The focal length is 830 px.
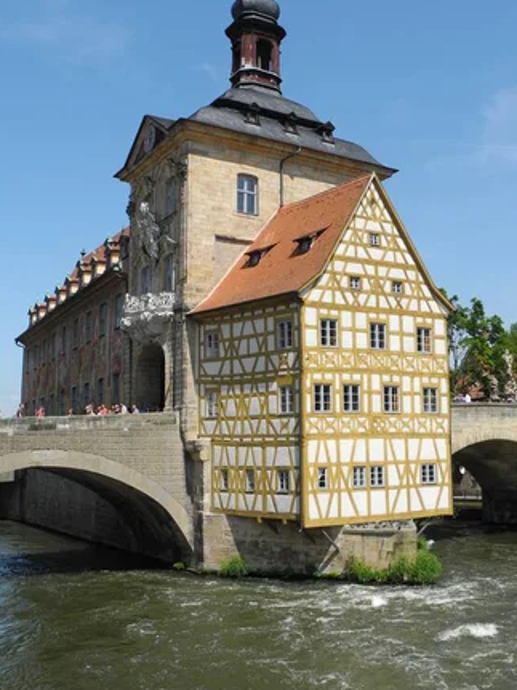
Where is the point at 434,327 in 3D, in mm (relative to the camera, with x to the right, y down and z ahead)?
(5188, -519, 24262)

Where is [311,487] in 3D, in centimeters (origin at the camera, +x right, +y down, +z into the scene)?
(135, 362, 2118)

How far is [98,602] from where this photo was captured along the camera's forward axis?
20998 mm

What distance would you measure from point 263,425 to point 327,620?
237 inches

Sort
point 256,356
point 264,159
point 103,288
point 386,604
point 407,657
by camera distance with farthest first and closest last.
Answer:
1. point 103,288
2. point 264,159
3. point 256,356
4. point 386,604
5. point 407,657

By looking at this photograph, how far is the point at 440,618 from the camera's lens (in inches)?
721

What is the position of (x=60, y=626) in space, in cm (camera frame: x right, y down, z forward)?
(-439, 623, 1879)

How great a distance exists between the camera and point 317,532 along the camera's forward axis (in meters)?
22.0

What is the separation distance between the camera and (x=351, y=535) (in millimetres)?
21825

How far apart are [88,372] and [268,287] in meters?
18.0

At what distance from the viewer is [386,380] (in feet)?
74.9

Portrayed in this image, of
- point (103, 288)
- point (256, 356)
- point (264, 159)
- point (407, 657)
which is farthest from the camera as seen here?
point (103, 288)

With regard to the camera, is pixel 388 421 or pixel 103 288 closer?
pixel 388 421

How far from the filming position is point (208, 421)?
24631mm

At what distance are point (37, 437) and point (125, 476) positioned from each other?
2793 mm

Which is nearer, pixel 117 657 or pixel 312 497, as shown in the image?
pixel 117 657

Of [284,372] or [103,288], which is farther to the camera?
[103,288]

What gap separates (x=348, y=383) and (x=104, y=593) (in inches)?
332

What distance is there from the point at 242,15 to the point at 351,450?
18650 millimetres

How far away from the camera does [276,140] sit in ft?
88.7

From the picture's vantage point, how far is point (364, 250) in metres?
22.8

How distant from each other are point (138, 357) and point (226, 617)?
1260 centimetres

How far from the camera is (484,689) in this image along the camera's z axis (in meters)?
13.9
